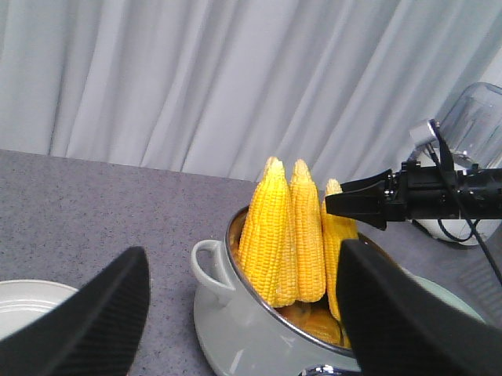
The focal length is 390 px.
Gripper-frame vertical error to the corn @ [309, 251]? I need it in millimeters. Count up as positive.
-197
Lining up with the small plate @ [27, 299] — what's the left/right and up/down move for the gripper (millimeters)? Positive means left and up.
[220, -202]
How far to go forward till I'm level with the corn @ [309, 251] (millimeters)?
314
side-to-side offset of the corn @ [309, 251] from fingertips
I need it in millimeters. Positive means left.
-89
